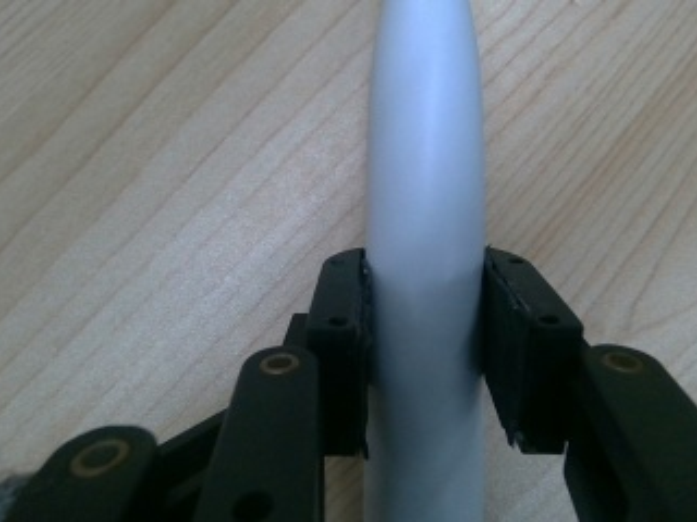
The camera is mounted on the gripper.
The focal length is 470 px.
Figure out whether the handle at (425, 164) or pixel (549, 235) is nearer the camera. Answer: handle at (425, 164)
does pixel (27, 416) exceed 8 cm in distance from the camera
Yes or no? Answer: yes
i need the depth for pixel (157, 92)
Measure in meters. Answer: 0.113
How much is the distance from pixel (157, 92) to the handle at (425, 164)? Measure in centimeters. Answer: 6.9
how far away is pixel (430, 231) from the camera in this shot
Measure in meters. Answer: 0.084
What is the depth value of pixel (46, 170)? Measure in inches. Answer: 4.5
